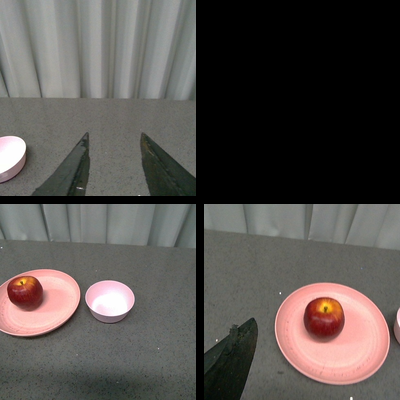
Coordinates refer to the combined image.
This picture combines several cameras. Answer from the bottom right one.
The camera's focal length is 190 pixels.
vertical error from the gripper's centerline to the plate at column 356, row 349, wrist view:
22.4 cm down
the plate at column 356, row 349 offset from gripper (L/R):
6.6 cm to the right
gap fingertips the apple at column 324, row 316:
23.5 cm
